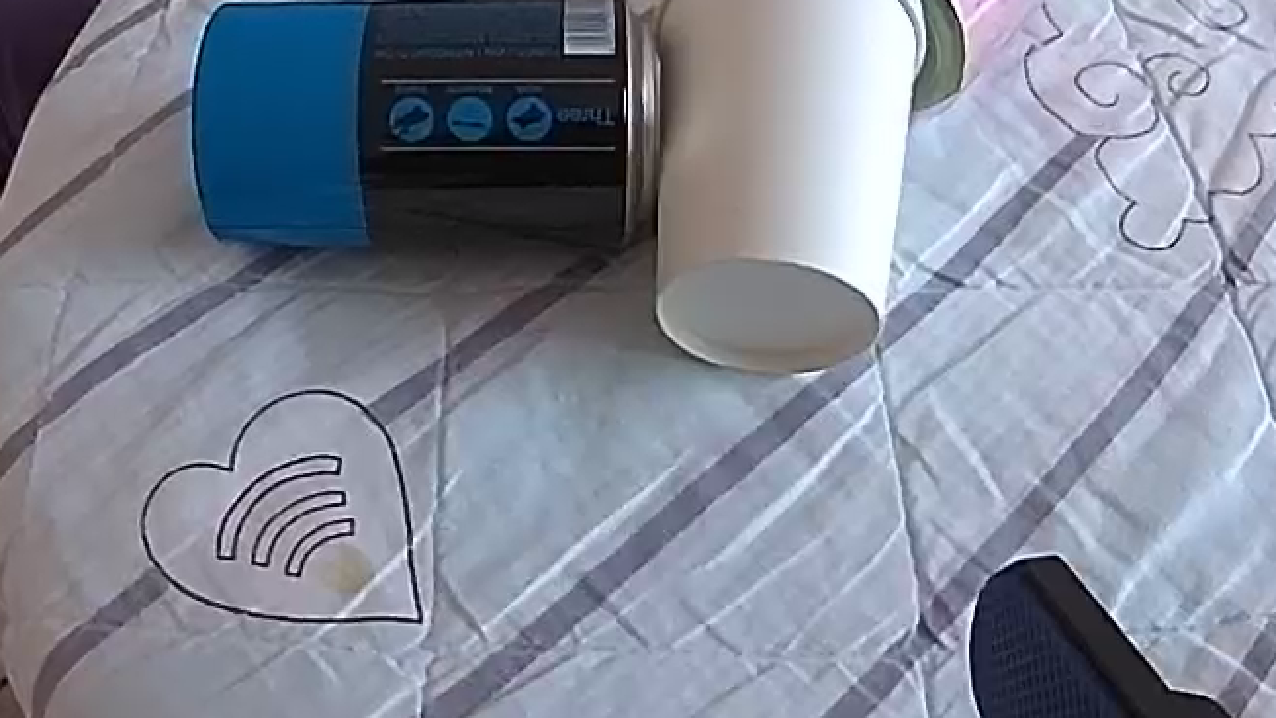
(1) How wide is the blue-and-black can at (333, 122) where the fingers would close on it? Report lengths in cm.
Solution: 5.9 cm or so.
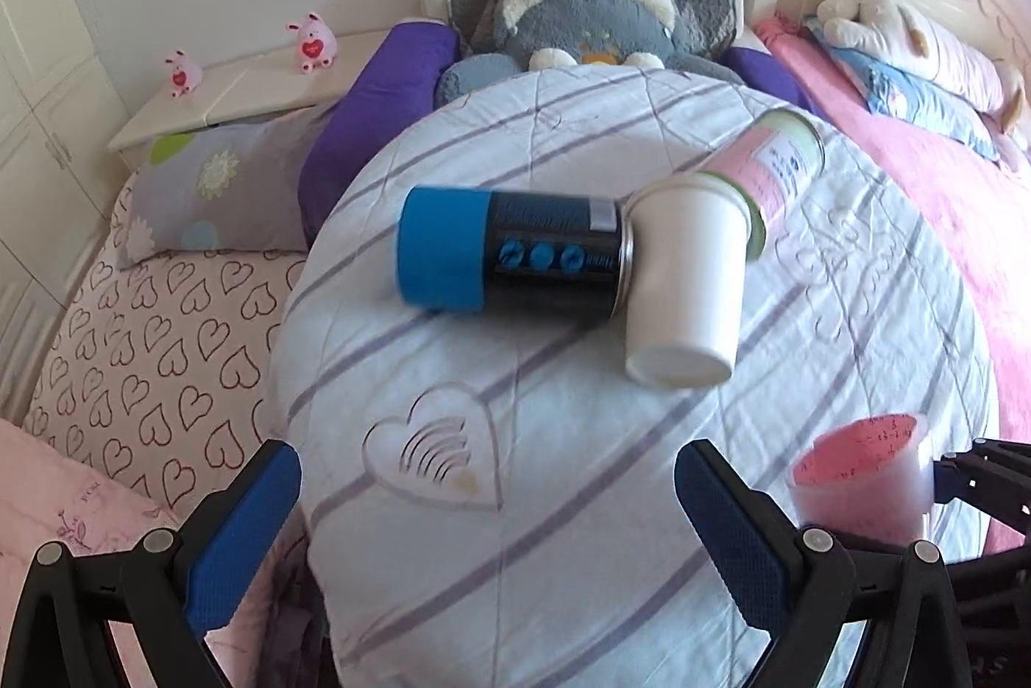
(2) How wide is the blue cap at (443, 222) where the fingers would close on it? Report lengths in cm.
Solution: 4.2 cm or so.
